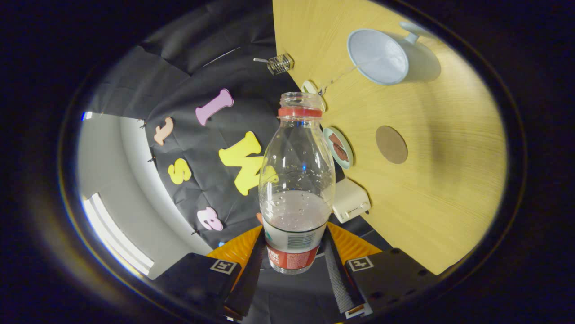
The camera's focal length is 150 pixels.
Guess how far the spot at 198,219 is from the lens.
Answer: 1009mm
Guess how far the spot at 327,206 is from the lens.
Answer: 104mm
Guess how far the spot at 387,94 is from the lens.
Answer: 225mm
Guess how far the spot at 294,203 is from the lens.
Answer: 95mm
